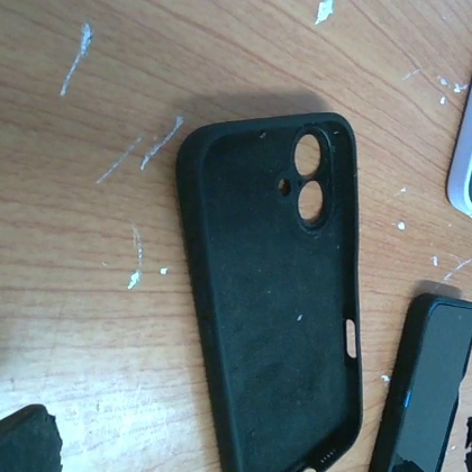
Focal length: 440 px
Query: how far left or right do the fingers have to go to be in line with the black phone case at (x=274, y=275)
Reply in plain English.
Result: In the left-right direction, the black phone case at (x=274, y=275) is displaced from the claw by 0.004 meters to the right.
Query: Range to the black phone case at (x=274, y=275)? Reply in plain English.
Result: The camera's distance to the black phone case at (x=274, y=275) comes out to 0.162 meters.
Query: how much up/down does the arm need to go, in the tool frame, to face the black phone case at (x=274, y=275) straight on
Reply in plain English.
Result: The end-effector-frame vertical offset from the gripper line to the black phone case at (x=274, y=275) comes out to 0.002 meters up.
